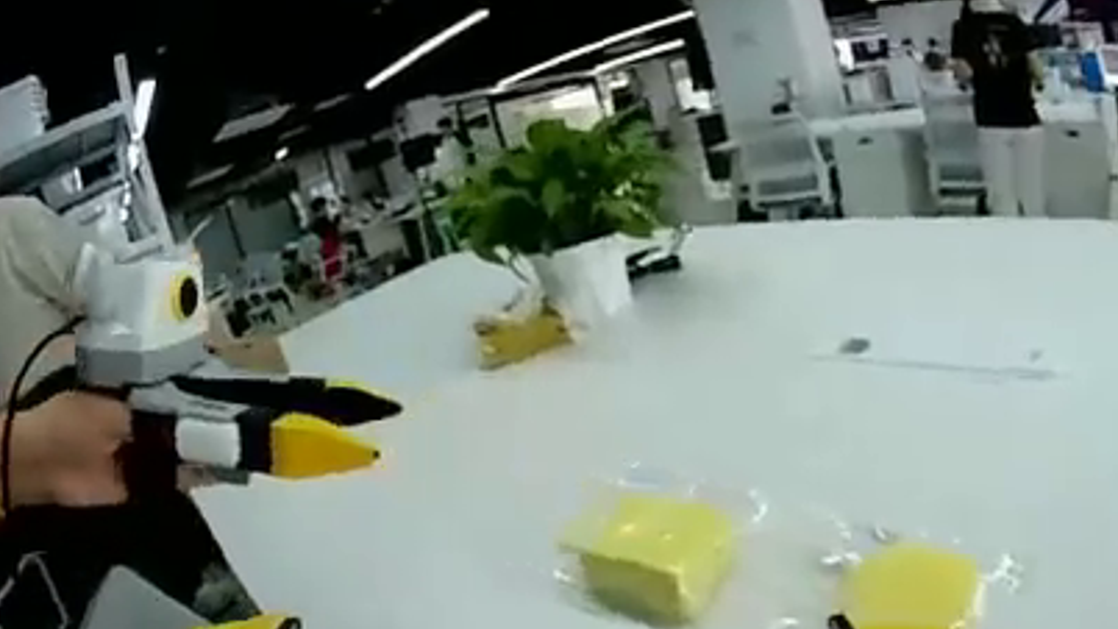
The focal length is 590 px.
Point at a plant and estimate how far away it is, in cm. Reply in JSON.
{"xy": [565, 210], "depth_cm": 83.1}
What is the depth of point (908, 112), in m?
2.868
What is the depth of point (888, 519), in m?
0.359
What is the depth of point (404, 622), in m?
0.417
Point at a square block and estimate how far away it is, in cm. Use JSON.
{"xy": [652, 552], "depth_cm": 35.9}
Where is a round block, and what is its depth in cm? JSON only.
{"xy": [913, 599], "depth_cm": 25.1}
